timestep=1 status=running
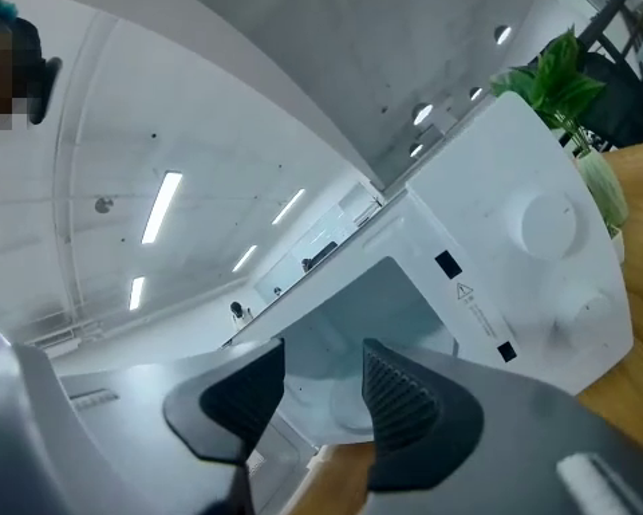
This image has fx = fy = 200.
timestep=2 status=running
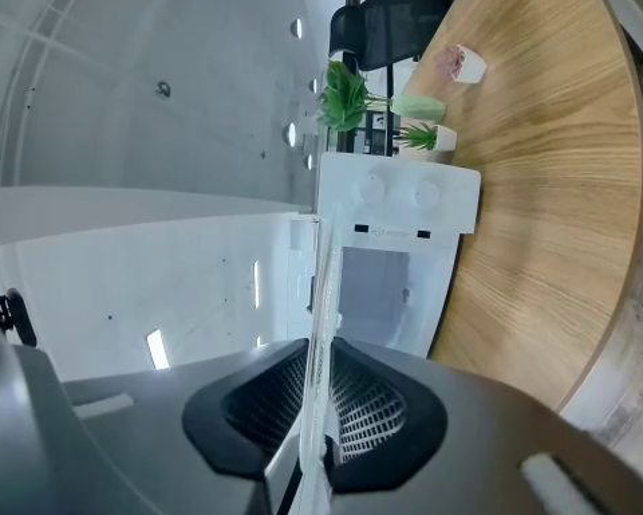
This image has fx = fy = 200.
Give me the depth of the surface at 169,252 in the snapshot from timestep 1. approx. 3.20 metres
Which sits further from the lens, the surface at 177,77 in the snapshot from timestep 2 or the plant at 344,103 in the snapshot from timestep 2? the surface at 177,77 in the snapshot from timestep 2
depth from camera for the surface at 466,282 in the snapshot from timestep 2 approx. 0.30 metres
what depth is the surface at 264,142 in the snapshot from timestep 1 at approx. 2.72 metres
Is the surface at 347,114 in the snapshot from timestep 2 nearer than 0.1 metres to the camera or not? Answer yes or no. no
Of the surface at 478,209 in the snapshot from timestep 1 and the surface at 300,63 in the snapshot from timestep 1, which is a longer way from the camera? the surface at 300,63 in the snapshot from timestep 1
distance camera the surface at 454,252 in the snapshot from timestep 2 approx. 0.31 metres
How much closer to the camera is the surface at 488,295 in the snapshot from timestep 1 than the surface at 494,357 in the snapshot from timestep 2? 0.07 metres
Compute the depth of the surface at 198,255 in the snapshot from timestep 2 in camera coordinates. approx. 2.91 metres
